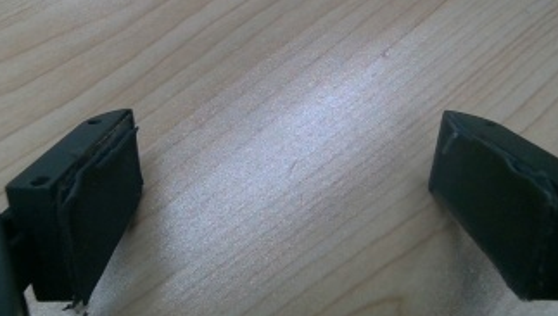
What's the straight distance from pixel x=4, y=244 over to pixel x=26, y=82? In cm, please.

7.5 centimeters

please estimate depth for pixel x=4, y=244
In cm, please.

5.6 centimeters

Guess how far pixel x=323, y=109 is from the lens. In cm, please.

11.3 centimeters

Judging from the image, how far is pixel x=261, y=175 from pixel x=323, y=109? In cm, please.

2.8 centimeters

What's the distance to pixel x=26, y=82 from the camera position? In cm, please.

11.1 centimeters

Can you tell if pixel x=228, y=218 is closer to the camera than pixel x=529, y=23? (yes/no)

yes

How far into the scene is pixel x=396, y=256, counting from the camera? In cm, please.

9.9 centimeters

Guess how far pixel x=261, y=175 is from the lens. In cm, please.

10.5 centimeters

